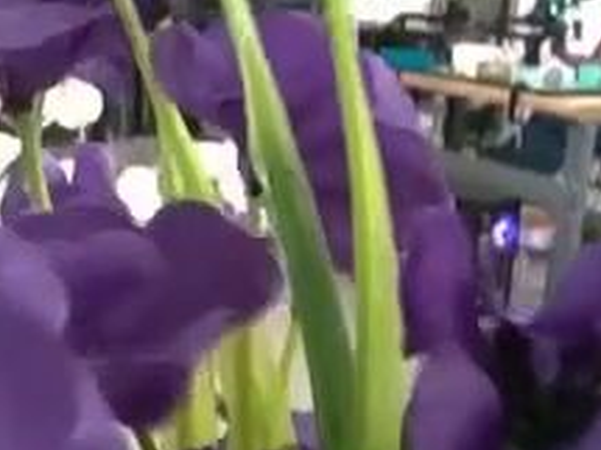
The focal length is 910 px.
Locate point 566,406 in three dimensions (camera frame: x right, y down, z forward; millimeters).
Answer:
(25, 17, 90)

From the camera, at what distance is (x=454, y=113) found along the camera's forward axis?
3.736m

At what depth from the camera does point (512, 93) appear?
3.232 m

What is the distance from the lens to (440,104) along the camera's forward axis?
12.394 feet

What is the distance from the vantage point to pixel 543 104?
311.8cm

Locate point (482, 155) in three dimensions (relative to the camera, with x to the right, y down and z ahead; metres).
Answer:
(0.682, -0.267, 3.537)

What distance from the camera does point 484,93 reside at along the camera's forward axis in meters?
3.306

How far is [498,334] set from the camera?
0.100 metres

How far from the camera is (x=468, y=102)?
11.316 ft

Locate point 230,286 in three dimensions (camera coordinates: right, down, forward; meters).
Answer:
(-0.008, 0.007, 0.107)

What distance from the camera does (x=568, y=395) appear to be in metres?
0.090

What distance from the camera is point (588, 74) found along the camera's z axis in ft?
11.003
